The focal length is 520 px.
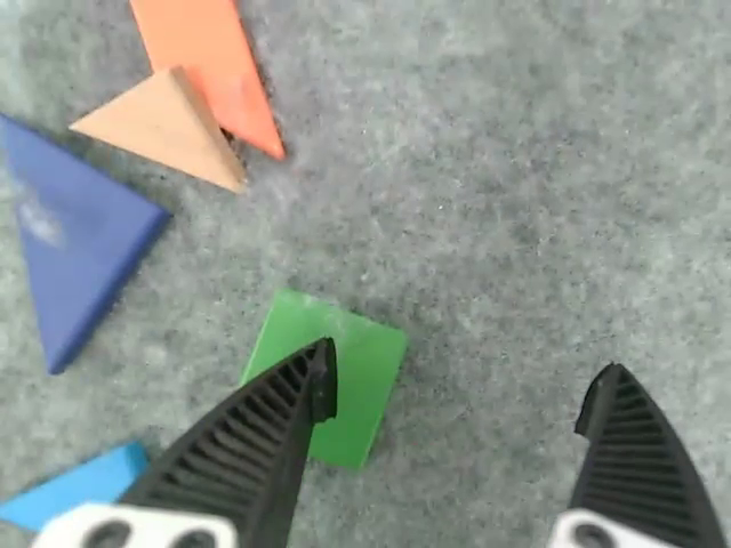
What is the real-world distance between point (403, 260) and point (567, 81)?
0.225 ft

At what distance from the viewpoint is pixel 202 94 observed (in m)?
0.138

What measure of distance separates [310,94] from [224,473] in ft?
0.335

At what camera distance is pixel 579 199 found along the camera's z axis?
0.472 feet

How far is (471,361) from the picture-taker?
0.457 ft

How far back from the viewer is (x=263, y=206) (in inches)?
5.58

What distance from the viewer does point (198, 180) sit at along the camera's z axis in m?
0.141

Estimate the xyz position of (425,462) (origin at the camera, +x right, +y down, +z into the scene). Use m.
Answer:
(0.017, 0.051, 0.136)

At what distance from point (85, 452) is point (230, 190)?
7.8 cm

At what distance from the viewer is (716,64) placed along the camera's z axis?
148 millimetres

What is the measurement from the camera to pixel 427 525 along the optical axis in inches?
5.30

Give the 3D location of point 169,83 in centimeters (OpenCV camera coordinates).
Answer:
(-4.9, -4.7, 13.5)

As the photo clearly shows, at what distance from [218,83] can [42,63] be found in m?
0.051

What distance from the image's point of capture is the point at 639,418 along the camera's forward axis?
0.100m

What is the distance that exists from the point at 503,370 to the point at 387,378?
0.032 m

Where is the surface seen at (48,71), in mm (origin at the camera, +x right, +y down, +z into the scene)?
(-86, -54, 144)

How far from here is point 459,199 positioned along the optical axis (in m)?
0.143

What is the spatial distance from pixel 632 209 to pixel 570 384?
0.051 m
